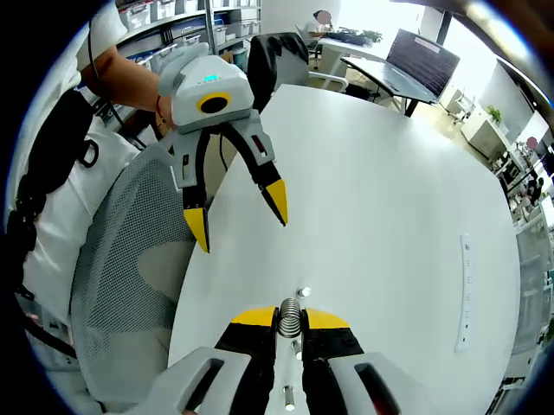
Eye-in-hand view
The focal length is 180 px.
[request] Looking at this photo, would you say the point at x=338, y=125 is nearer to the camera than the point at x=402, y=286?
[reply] no
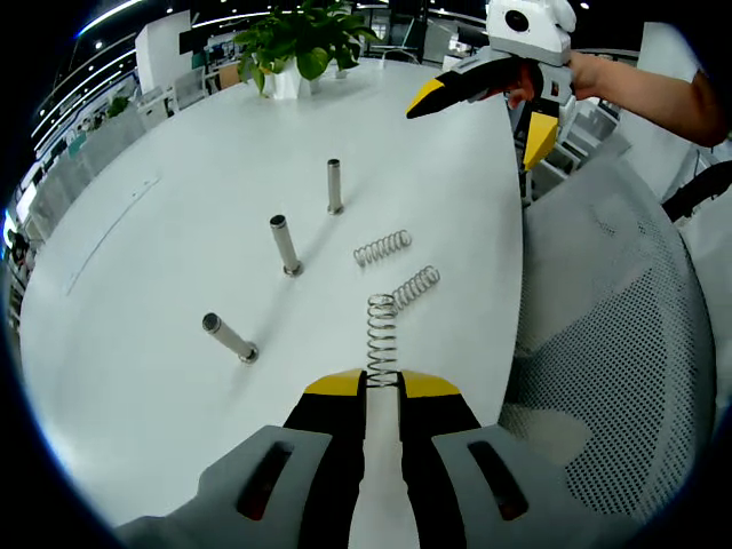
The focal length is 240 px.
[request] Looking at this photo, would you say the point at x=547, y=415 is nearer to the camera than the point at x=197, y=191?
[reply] yes
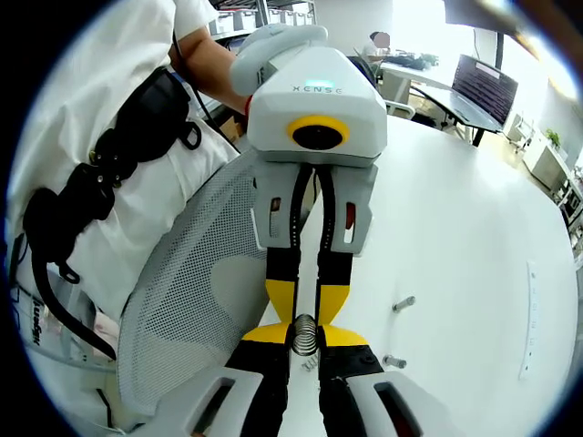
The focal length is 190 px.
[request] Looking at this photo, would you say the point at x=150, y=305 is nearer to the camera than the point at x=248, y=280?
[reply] yes
